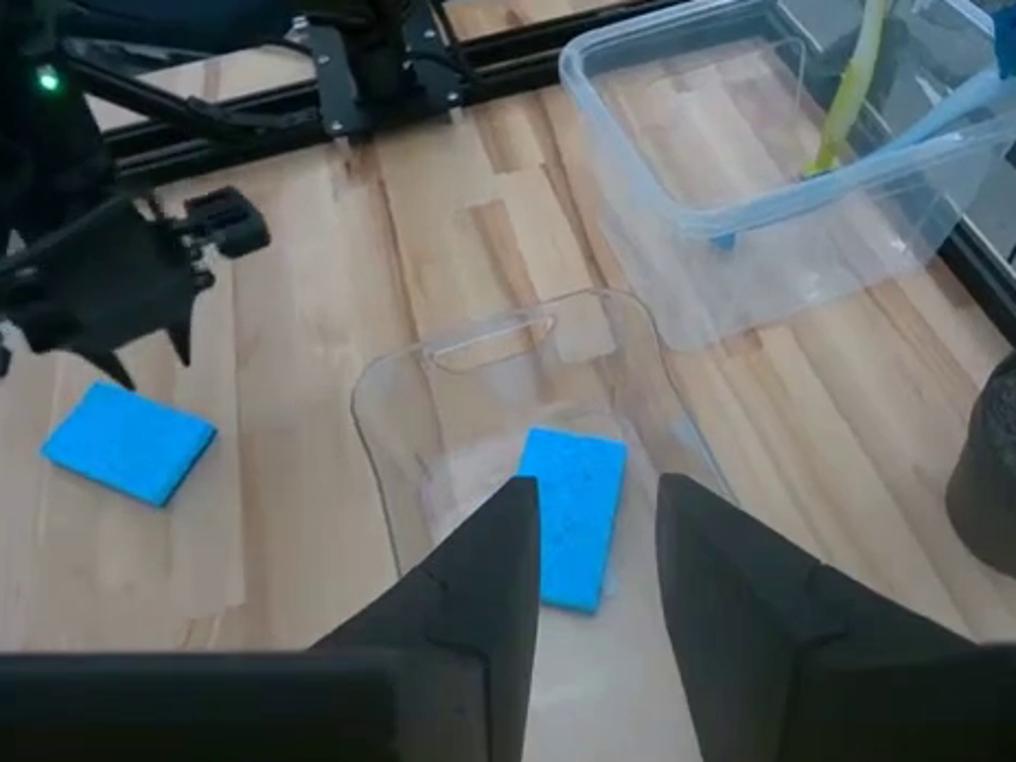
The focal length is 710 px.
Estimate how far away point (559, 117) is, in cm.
64.3
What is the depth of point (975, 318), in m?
0.490
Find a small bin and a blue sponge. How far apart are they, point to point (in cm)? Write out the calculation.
Small bin: pixel (552, 366), depth ≈ 49.6 cm
Blue sponge: pixel (125, 441), depth ≈ 48.1 cm
Gap in the image plane ≈ 29.6 cm
Depth gap = 49.6 − 48.1 = 1.5 cm
Distance = √(gap in the image plane² + depth gap²) = √(29.6² + 1.5²) = 29.6 cm
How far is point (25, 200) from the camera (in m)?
0.335
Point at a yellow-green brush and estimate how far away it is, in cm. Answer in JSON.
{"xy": [850, 97], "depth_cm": 52.8}
